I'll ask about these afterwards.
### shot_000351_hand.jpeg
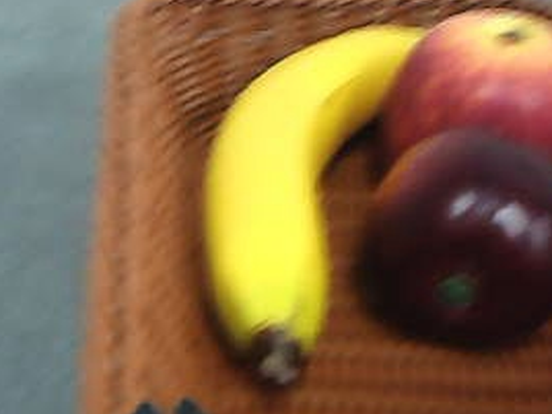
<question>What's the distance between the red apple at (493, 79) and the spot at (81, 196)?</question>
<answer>As the crow flies, the red apple at (493, 79) to the spot at (81, 196) is 15.7 centimeters.</answer>
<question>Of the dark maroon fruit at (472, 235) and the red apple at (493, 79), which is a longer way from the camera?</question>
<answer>Comparing how far the dark maroon fruit at (472, 235) and the red apple at (493, 79) are from the camera, the farther is the red apple.</answer>
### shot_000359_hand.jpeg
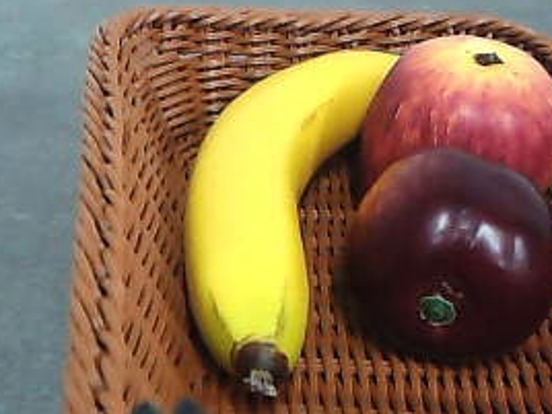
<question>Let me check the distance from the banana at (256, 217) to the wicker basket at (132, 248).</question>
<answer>A string stretched from the banana at (256, 217) to the wicker basket at (132, 248) would measure 4.3 centimeters.</answer>
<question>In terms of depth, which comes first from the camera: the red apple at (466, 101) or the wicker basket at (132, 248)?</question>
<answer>Of the red apple at (466, 101) and the wicker basket at (132, 248), the one in front from the camera's view is the wicker basket.</answer>
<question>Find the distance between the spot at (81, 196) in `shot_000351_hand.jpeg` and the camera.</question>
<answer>The spot at (81, 196) in `shot_000351_hand.jpeg` lies at roughly 36.0 centimeters from the camera.</answer>
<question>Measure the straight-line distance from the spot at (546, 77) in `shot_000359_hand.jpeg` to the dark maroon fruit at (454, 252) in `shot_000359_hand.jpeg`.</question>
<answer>The estimated distance from the dark maroon fruit at (454, 252) in `shot_000359_hand.jpeg` to the spot at (546, 77) in `shot_000359_hand.jpeg` is 10.2 centimeters.</answer>
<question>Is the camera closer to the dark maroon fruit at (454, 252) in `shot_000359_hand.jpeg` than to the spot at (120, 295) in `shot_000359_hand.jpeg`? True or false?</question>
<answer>False</answer>
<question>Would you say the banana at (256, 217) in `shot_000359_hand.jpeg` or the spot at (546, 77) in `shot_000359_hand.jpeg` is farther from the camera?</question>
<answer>When the banana at (256, 217) in `shot_000359_hand.jpeg` and the spot at (546, 77) in `shot_000359_hand.jpeg` are compared by camera distance, the farther is the spot at (546, 77) in `shot_000359_hand.jpeg`.</answer>
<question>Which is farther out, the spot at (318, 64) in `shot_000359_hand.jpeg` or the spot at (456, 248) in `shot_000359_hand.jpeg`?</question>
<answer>Of the spot at (318, 64) in `shot_000359_hand.jpeg` and the spot at (456, 248) in `shot_000359_hand.jpeg`, the one sitting further away is the spot at (318, 64) in `shot_000359_hand.jpeg`.</answer>
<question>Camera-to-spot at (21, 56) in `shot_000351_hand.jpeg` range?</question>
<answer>Relative to the camera, the spot at (21, 56) in `shot_000351_hand.jpeg` sits at a depth of 45.7 centimeters.</answer>
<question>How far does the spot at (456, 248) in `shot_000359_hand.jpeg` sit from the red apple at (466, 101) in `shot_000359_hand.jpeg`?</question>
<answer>distance from the red apple at (466, 101) in `shot_000359_hand.jpeg` to the spot at (456, 248) in `shot_000359_hand.jpeg` is roughly 6.7 centimeters</answer>
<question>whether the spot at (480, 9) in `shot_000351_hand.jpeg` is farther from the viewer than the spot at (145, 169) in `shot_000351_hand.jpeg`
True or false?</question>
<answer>True</answer>
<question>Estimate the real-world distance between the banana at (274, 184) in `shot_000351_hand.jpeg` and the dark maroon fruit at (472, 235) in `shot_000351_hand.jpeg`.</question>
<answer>Measured point to point, the banana at (274, 184) in `shot_000351_hand.jpeg` and the dark maroon fruit at (472, 235) in `shot_000351_hand.jpeg` are 6.0 centimeters apart.</answer>
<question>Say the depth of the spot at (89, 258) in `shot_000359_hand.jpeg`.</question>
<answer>The spot at (89, 258) in `shot_000359_hand.jpeg` appears at a camera distance of 24.4 centimeters.</answer>
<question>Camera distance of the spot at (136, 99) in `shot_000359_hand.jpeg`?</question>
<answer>The camera is separated from the spot at (136, 99) in `shot_000359_hand.jpeg` by 34.1 centimeters.</answer>
